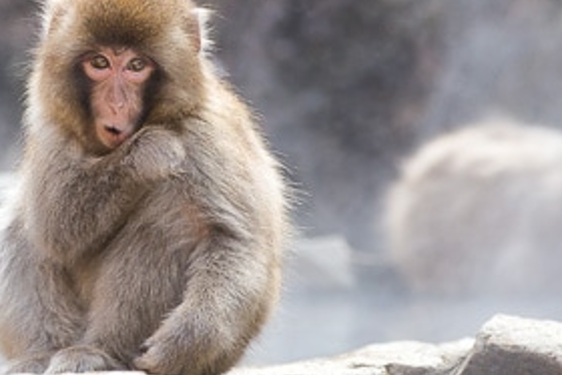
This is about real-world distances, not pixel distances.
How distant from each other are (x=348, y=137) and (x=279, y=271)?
23.7ft

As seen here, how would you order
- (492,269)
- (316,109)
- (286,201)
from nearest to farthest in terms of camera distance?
(286,201) → (492,269) → (316,109)

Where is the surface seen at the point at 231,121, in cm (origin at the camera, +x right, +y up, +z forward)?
(-11, 14, 365)

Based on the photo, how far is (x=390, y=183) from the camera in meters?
10.7

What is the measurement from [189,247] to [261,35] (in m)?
7.92

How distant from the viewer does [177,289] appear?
3.45 m

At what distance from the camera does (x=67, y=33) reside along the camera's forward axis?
3452mm

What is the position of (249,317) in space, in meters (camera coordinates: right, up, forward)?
(-0.06, -0.26, 3.42)

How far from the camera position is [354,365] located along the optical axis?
150 inches

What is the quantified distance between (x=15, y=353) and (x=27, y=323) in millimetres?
84

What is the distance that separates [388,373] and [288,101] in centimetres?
735

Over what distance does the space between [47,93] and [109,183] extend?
27 centimetres

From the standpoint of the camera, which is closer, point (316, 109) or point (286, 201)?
point (286, 201)

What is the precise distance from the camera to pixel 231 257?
3396mm

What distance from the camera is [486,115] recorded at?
10460mm

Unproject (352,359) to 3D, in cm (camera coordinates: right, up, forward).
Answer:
(16, -40, 391)

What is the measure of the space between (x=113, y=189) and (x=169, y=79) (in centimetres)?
26

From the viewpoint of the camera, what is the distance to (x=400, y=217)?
8.56 meters

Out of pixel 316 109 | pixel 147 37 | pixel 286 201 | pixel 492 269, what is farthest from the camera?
pixel 316 109

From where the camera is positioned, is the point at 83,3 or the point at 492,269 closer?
the point at 83,3

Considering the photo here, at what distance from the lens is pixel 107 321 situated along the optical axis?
3458mm

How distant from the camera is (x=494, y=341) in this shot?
3.58m

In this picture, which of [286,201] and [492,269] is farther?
[492,269]
